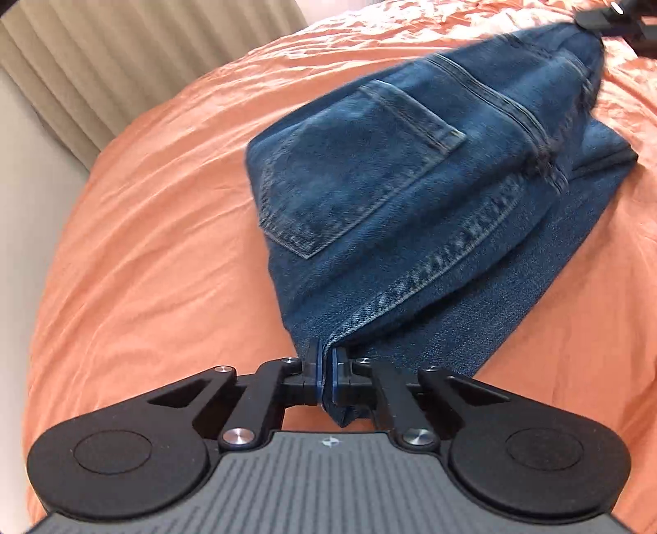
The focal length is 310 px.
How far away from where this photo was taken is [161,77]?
114.5 centimetres

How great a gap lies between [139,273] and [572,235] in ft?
1.451

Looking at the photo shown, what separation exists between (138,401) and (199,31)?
1.668 metres

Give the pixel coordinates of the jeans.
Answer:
(394, 197)

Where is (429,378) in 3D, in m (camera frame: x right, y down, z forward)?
(0.032, 0.032, 0.090)

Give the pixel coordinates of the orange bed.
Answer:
(144, 247)

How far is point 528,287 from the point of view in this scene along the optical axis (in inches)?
6.82

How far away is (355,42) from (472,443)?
2.530 feet

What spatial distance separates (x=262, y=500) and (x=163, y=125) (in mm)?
857

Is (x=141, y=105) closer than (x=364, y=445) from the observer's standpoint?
No

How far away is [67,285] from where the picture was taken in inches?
15.88

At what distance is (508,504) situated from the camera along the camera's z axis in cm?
3.7

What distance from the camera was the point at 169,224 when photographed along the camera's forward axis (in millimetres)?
357

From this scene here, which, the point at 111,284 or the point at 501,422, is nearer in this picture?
the point at 501,422

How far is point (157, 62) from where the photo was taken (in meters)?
1.074

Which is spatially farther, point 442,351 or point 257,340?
point 257,340

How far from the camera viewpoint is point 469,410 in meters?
0.068

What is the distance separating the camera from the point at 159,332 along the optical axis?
0.262m

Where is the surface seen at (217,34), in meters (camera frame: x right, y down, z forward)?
(-0.548, -1.189, 1.088)
